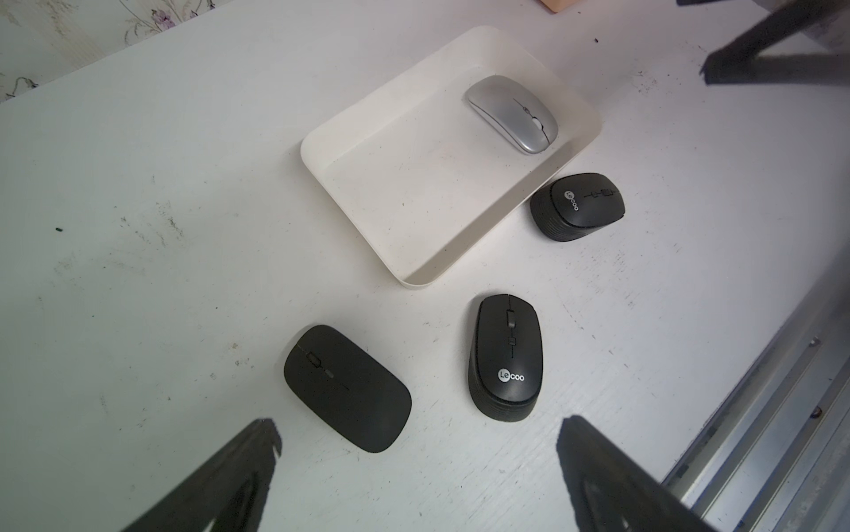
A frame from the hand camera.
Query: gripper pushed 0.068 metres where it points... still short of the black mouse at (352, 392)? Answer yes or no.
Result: Yes
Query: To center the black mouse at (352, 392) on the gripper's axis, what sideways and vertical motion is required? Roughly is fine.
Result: 0.06 metres left, then 0.11 metres down
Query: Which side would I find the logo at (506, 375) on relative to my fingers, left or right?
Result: Right
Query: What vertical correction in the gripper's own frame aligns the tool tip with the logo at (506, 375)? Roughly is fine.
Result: 0.09 metres down
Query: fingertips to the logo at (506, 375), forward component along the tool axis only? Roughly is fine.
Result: Roughly 0.11 metres
